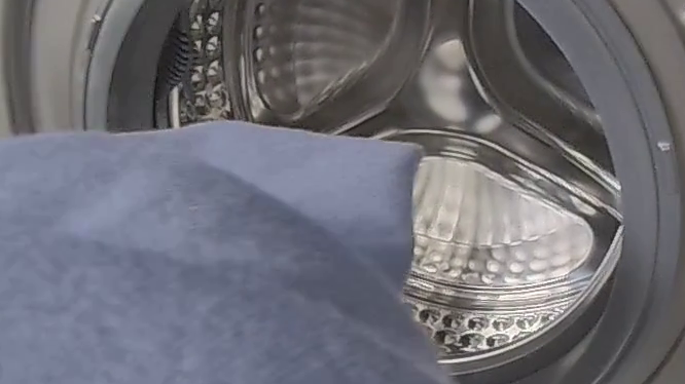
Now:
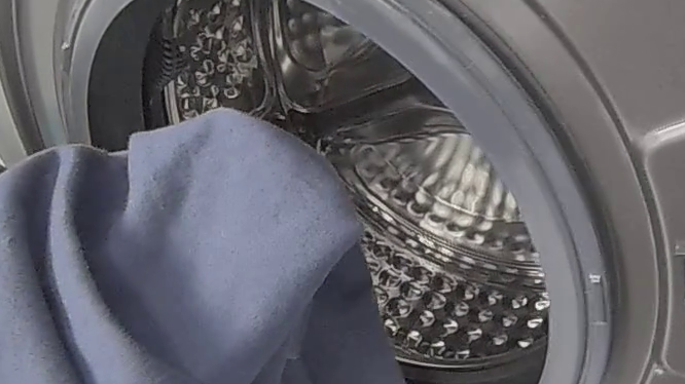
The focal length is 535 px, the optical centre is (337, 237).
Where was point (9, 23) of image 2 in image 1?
[21, 15]
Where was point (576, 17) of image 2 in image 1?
out of view
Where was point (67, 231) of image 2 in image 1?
moved
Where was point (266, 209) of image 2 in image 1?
moved
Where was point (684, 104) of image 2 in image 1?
out of view
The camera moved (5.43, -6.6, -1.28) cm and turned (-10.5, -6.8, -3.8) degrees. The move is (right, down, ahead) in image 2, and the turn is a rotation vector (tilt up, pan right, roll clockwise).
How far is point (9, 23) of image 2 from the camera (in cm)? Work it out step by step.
Match in image 1: (21, 15)
Lens distortion: too large to triangulate
Depth by eye: about 28.7 cm
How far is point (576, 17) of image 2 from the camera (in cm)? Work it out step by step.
Match in image 1: out of view, so can't triangulate
Depth by eye: about 12.7 cm
